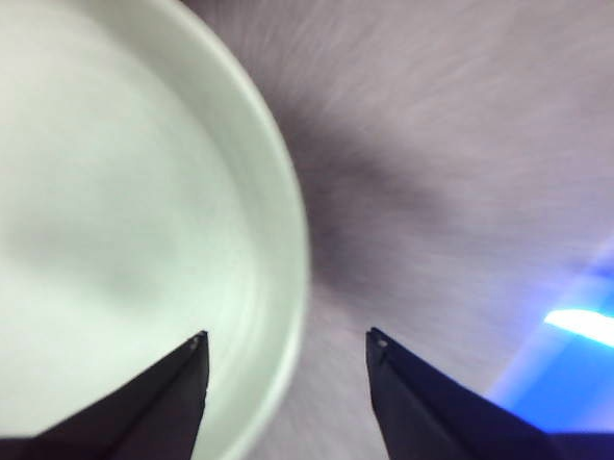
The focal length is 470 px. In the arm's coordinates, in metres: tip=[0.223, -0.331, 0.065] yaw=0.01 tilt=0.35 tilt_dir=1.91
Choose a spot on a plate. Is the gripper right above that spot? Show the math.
Plate: at (127, 208)
Going straight down, the gripper lands at: (303, 316)
Error right in the picture ≈ -0.070 m
Error up in the picture ≈ 0.043 m
Picture right, in the arm's axes = (cos(yaw), sin(yaw)) = (cos(0.01), sin(0.01)) = (1.000, 0.010)
Picture up, in the arm's axes = (-sin(yaw), cos(yaw)) = (-0.010, 1.000)
Move = error right × picture right + error up × picture up = -0.070 × (1.000, 0.010) + 0.043 × (-0.010, 1.000) = (-0.070, 0.042) m
Target = tip + move = (0.223, -0.331) + (-0.070, 0.042) = (0.153, -0.289) m
Length of the move = √((-0.070)² + 0.042²) = 0.082 m
Lined up (within 0.02 m)? 0.082 ≥ 0.02, so no
